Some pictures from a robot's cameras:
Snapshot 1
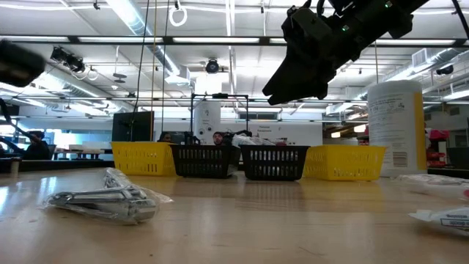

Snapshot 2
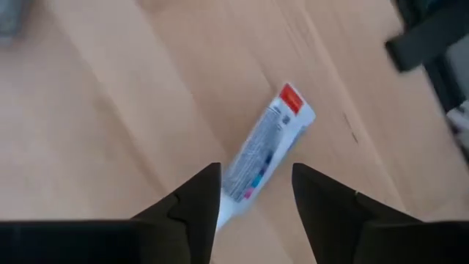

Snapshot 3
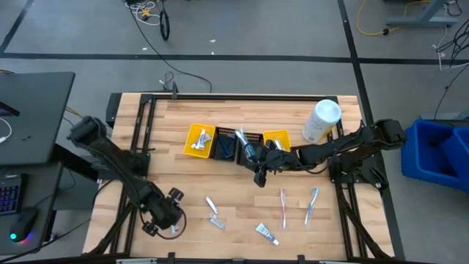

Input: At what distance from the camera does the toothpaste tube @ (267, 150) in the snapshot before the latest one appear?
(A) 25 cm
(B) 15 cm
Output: (B) 15 cm
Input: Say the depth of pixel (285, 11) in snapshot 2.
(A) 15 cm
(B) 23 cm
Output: (A) 15 cm
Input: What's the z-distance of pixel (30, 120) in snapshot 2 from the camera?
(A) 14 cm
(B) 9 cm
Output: (A) 14 cm
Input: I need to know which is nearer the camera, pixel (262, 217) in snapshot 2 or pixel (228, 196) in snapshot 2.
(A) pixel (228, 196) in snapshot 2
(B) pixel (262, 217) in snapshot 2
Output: (A) pixel (228, 196) in snapshot 2
